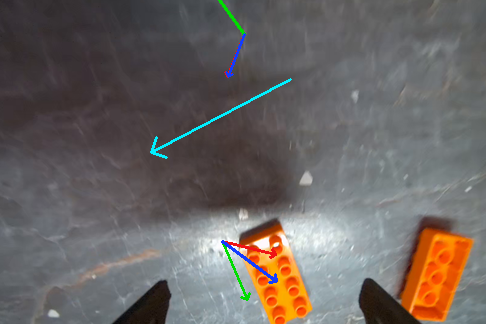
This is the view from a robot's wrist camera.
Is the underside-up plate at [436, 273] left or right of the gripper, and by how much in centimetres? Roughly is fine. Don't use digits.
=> Right: thirteen centimetres
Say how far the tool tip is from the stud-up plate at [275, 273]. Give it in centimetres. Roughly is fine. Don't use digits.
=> Five centimetres
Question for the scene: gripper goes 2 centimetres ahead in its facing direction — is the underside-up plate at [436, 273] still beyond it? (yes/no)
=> Yes
